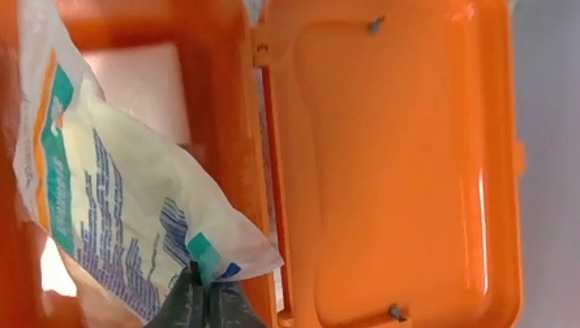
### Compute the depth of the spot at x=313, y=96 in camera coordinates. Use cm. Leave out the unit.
32.1

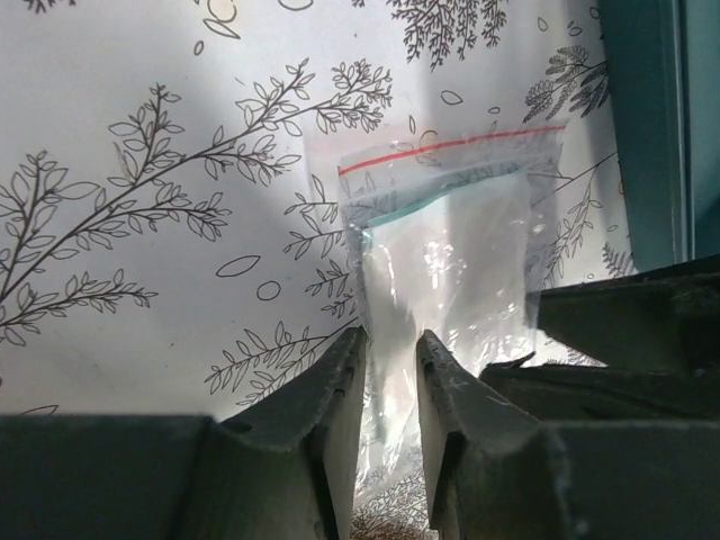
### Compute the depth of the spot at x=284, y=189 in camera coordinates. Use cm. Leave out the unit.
12.4

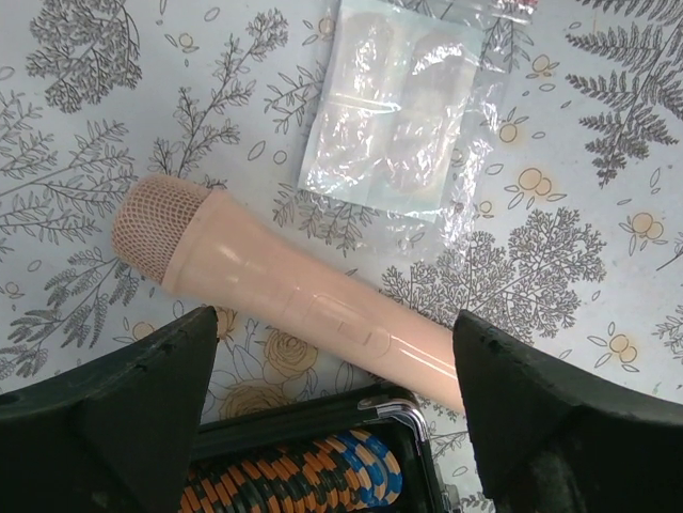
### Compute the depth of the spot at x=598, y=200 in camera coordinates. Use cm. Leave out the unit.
22.1

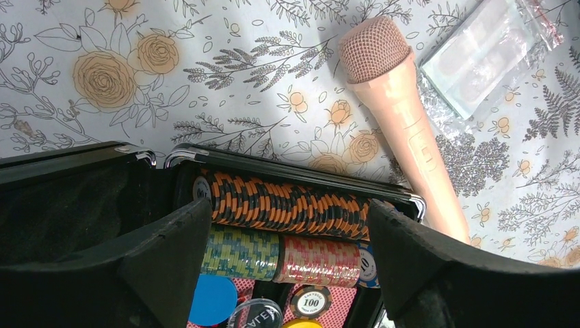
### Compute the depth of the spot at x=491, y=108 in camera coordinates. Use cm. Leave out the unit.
27.0

